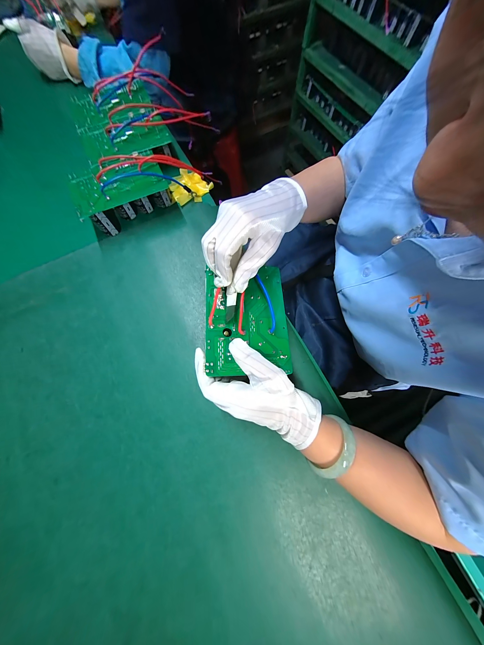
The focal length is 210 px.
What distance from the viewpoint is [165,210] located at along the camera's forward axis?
41.5cm

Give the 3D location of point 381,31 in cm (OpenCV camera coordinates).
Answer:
(41.1, -85.7, 61.5)

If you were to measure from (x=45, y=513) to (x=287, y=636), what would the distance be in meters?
0.32

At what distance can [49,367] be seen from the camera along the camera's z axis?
320 mm

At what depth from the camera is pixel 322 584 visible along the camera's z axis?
0.25m

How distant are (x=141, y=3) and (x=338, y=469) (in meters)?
0.87

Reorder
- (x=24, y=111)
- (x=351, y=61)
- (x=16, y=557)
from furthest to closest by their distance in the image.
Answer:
1. (x=351, y=61)
2. (x=24, y=111)
3. (x=16, y=557)

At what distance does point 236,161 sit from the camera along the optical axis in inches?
35.96

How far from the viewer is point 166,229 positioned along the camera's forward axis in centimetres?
40.4

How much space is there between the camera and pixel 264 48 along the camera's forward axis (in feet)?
3.33

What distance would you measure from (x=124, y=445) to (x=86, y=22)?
107.4 centimetres

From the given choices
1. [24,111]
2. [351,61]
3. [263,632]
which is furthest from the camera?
[351,61]

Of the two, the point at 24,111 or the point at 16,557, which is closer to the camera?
the point at 16,557

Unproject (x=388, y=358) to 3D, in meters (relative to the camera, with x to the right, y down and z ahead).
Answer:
(0.175, 0.043, 0.250)

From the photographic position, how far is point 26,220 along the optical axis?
1.850ft

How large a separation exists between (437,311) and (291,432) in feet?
0.64

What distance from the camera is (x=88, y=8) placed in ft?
1.86

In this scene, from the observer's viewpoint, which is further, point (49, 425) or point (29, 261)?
point (29, 261)

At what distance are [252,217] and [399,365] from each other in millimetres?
230

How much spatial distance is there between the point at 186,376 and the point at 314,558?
27.5 cm

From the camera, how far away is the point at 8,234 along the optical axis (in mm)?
553

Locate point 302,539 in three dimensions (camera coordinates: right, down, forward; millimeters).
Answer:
(75, 269, 258)

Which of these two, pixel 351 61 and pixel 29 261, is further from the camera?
pixel 351 61
